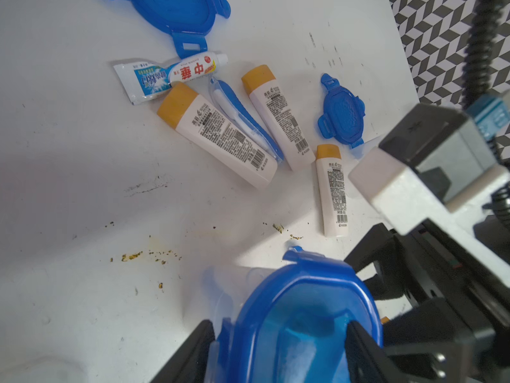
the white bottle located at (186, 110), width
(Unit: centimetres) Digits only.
3.6

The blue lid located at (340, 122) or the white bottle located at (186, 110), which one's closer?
white bottle

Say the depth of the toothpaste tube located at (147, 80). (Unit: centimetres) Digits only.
19.7

